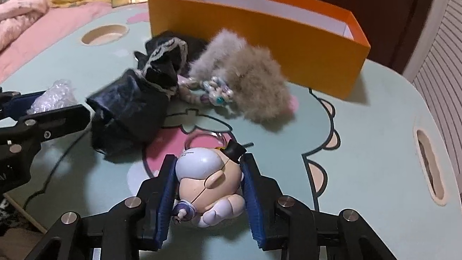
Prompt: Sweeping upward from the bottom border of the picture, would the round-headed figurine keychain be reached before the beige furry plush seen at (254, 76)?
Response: yes

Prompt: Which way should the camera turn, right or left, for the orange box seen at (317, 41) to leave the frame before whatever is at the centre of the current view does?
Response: left

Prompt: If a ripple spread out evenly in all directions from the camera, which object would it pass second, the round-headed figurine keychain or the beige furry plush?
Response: the beige furry plush

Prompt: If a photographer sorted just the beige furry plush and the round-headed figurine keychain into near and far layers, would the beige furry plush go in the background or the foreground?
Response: the background

